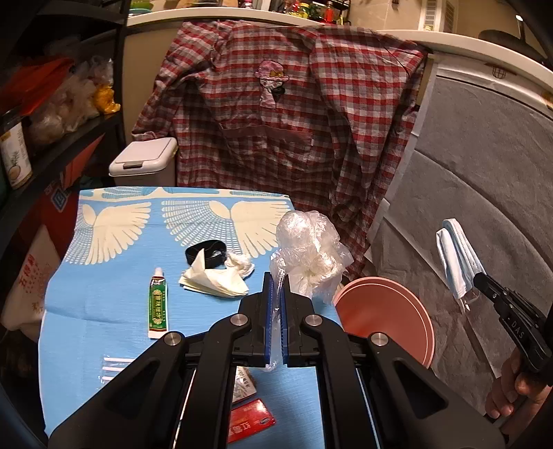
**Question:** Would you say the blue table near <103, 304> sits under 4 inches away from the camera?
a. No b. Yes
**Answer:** a. No

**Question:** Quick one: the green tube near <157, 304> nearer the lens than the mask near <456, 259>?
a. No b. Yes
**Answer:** a. No

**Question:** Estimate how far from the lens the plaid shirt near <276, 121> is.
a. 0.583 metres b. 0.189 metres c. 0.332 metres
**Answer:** a. 0.583 metres

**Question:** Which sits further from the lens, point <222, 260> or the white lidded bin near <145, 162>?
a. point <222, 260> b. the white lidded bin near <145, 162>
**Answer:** b. the white lidded bin near <145, 162>

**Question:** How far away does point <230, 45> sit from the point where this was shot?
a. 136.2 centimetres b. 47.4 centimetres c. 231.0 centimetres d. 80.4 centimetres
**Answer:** b. 47.4 centimetres

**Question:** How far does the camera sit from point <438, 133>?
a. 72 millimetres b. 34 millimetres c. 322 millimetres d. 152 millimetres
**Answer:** c. 322 millimetres

